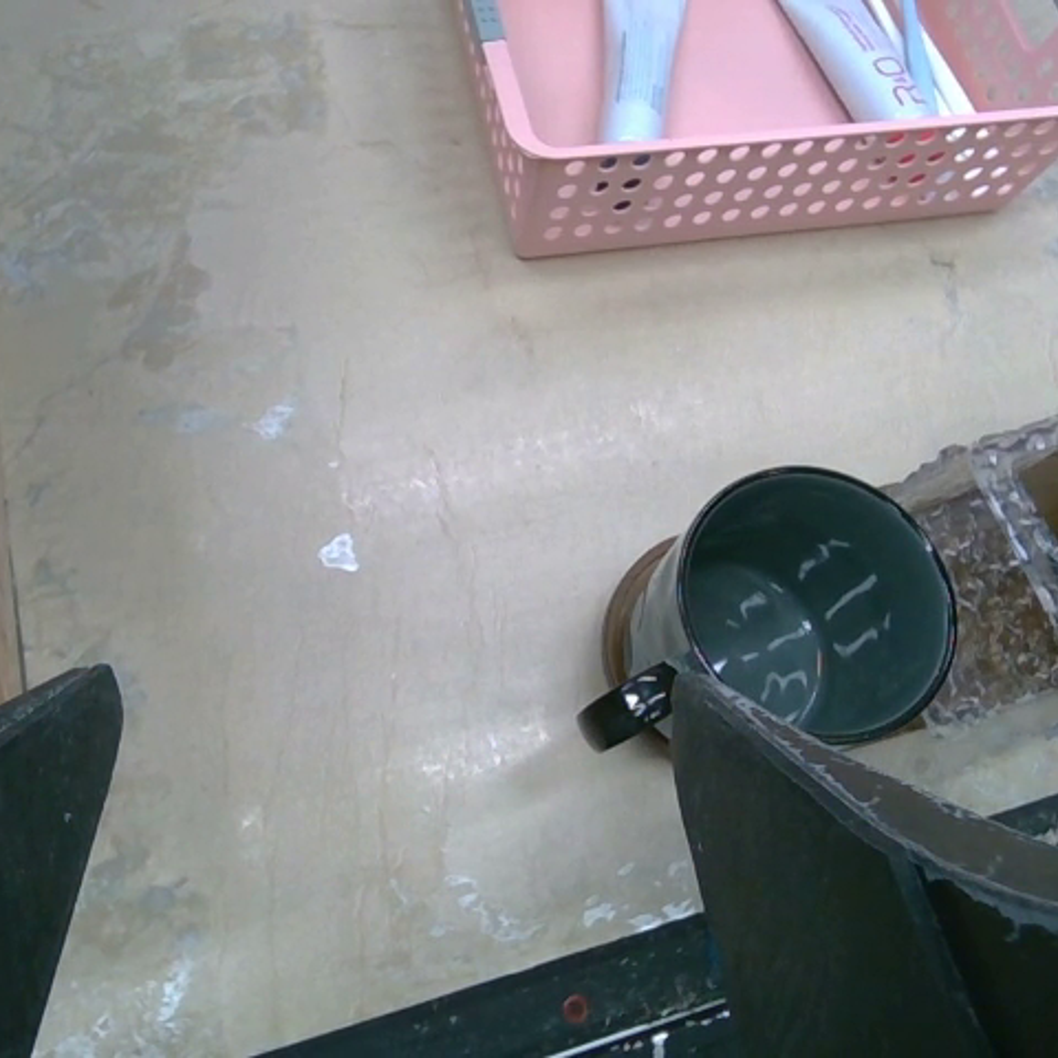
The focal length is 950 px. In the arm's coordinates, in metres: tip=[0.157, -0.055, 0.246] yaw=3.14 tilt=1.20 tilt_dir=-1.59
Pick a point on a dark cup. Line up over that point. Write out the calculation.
Dark cup: pixel (794, 605)
Spot straight below the gripper: (386, 812)
Error right in the image ≈ 0.156 m
Error up in the image ≈ 0.075 m
Image right, in the arm's axes = (cos(yaw), sin(yaw)) = (cos(3.14), sin(3.14)) = (-1.000, 0.002)
Image up, in the arm's axes = (-sin(yaw), cos(yaw)) = (-0.002, -1.000)
Move = error right * image right + error up * image up = 0.156 * (-1.000, 0.002) + 0.075 * (-0.002, -1.000) = (-0.156, -0.075) m
New position = tip + move = (0.157, -0.055) + (-0.156, -0.075) = (0.001, -0.130) m
Distance to move = sqrt((-0.156)^2 + (-0.075)^2) = 0.173 m
Lined up to begin with (within 0.02 m)? 0.173 >= 0.02, so no
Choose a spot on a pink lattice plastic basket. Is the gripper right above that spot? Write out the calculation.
Pink lattice plastic basket: pixel (761, 166)
Spot straight below the gripper: (386, 812)
Error right in the image ≈ 0.159 m
Error up in the image ≈ 0.271 m
Image right, in the arm's axes = (cos(yaw), sin(yaw)) = (cos(3.14), sin(3.14)) = (-1.000, 0.002)
Image up, in the arm's axes = (-sin(yaw), cos(yaw)) = (-0.002, -1.000)
Move = error right * image right + error up * image up = 0.159 * (-1.000, 0.002) + 0.271 * (-0.002, -1.000) = (-0.160, -0.271) m
New position = tip + move = (0.157, -0.055) + (-0.160, -0.271) = (-0.003, -0.326) m
Distance to move = sqrt((-0.160)^2 + (-0.271)^2) = 0.315 m
Lined up (within 0.02 m)? 0.315 >= 0.02, so no
